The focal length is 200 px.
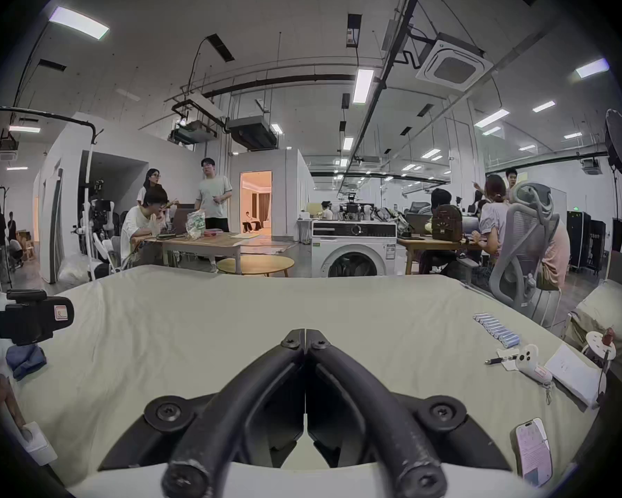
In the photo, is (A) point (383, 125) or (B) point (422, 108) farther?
(A) point (383, 125)

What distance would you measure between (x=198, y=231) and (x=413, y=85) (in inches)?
272.16

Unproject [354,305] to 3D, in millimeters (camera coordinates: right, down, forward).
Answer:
(158, 205, 693)

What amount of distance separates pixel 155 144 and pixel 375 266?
18.474 feet

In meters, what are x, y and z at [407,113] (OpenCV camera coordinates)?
(3.774, -5.184, 5.849)

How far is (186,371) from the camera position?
12.12 inches

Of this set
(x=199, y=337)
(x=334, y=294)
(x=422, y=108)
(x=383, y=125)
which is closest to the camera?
(x=199, y=337)

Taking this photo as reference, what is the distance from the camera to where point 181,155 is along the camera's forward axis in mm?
4543

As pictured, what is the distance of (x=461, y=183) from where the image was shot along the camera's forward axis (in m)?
4.758

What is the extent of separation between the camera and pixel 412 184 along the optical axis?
714.0cm

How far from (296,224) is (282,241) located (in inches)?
29.02

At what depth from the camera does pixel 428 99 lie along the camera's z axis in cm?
467.1

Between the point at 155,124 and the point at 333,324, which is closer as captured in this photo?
the point at 333,324

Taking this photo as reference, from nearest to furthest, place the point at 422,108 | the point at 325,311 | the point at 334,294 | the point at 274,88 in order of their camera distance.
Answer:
the point at 325,311, the point at 334,294, the point at 274,88, the point at 422,108

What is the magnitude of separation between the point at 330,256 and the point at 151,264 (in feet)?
4.986

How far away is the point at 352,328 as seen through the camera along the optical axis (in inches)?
20.96

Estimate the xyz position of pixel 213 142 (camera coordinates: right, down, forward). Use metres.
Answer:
(-3.076, -3.386, 5.185)

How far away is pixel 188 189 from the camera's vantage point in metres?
4.931

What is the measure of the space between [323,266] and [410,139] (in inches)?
326.41

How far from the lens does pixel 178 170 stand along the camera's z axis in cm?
450.5

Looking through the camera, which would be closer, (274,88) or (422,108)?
(274,88)

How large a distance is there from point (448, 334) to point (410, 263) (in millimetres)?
954

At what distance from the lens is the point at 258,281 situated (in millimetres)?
957
